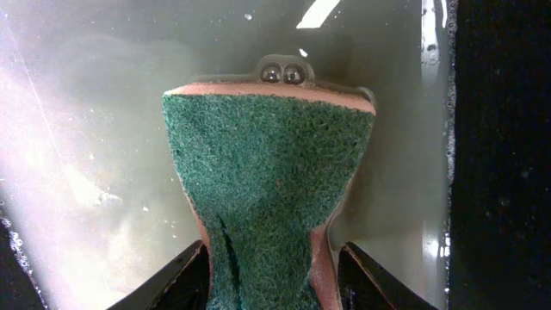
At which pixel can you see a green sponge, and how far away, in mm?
(268, 173), 69 mm

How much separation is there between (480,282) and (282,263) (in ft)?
0.209

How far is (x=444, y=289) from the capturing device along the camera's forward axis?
0.106 m

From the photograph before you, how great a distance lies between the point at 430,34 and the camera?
0.267 ft

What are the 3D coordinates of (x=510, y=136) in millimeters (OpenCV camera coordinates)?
(58, -4, 67)

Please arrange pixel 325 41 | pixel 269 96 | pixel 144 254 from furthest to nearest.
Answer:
1. pixel 144 254
2. pixel 325 41
3. pixel 269 96

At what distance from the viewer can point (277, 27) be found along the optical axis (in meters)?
0.085

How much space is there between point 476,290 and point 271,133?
0.086m

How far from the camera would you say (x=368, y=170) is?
0.313ft

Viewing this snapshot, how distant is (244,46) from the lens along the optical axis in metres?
0.088

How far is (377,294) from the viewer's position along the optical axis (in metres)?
0.062

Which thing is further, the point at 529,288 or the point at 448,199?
the point at 448,199

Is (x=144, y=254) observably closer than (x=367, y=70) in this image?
No

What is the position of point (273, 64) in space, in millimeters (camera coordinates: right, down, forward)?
(0, -28, 88)

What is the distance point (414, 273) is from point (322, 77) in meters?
0.081

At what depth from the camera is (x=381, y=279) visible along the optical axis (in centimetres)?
6.6

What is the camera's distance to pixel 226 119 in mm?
66

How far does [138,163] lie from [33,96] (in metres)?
0.043
